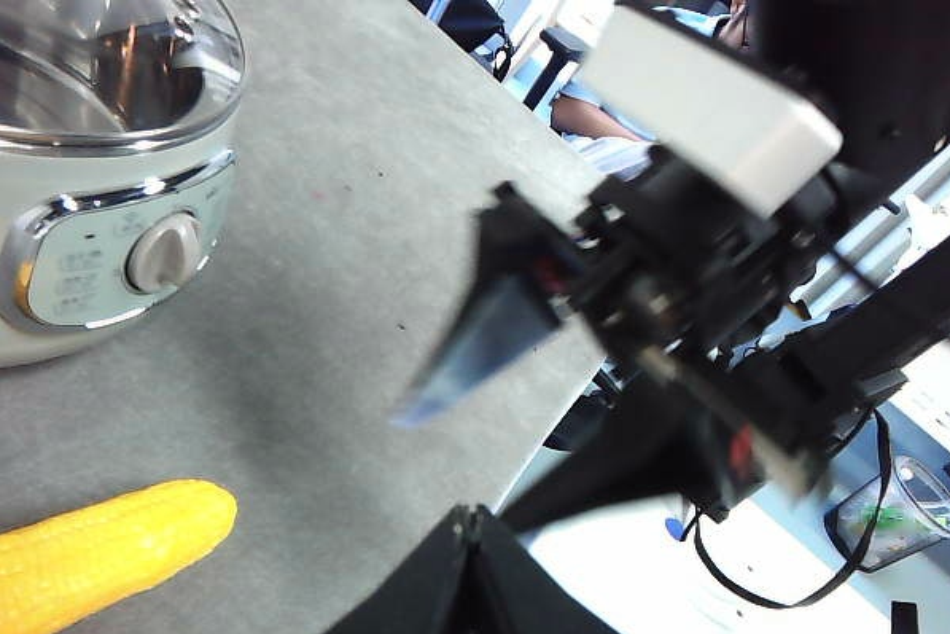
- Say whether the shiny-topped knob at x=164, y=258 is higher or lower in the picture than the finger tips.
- In the picture, the shiny-topped knob at x=164, y=258 appears higher than the finger tips.
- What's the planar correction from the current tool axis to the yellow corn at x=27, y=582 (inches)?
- The sideways and vertical offset from the gripper's axis to the yellow corn at x=27, y=582 is 6.1 inches left and 3.3 inches down.
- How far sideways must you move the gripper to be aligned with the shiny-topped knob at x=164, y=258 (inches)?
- 5.2 inches left to line up with the shiny-topped knob at x=164, y=258.
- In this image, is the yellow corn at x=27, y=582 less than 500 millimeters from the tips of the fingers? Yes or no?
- yes
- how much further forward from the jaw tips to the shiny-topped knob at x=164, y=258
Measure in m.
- The shiny-topped knob at x=164, y=258 is 0.208 meters ahead.
